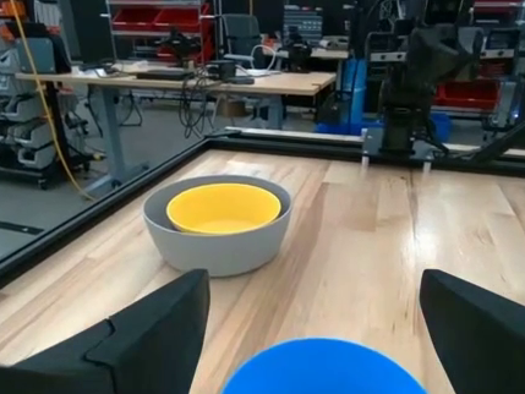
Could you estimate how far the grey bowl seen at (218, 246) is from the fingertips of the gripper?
26.5 cm.
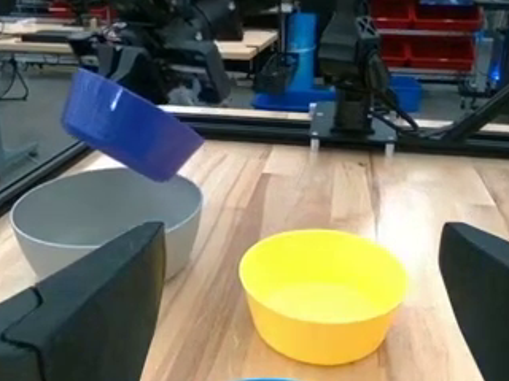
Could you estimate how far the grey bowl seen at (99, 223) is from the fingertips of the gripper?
41.6 cm.
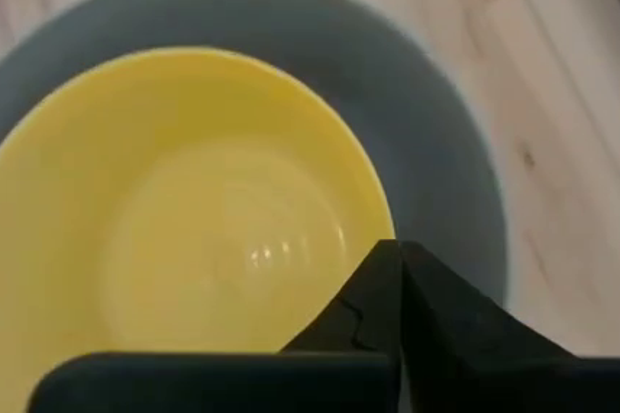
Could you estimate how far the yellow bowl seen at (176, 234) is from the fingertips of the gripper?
7.4 cm.
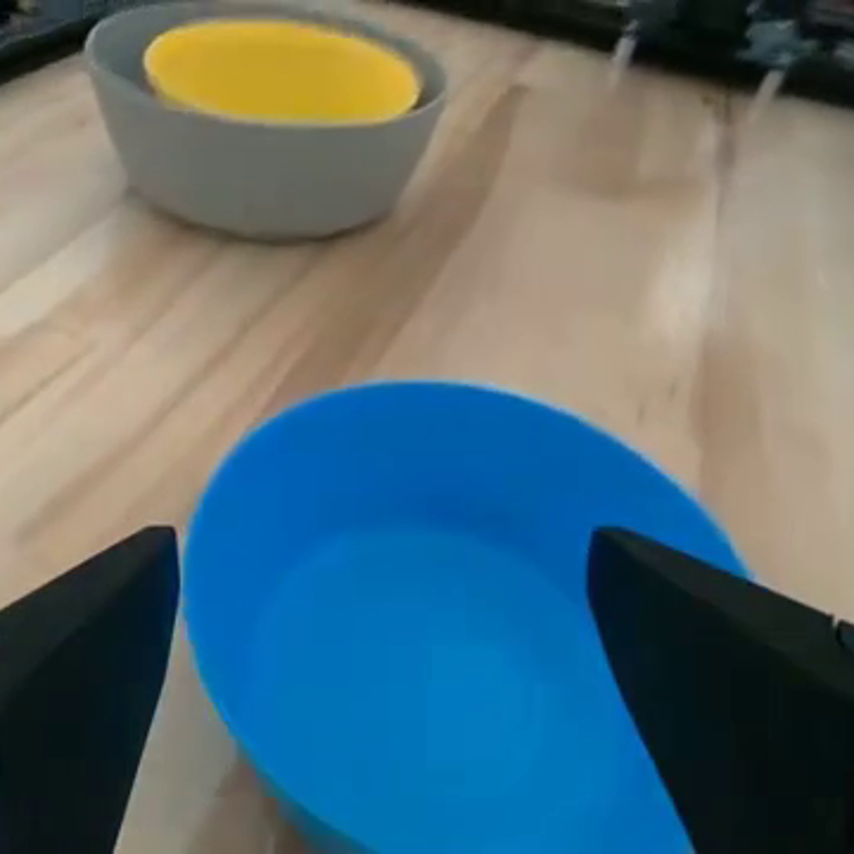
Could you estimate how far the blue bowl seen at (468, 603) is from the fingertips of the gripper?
10.4 cm.
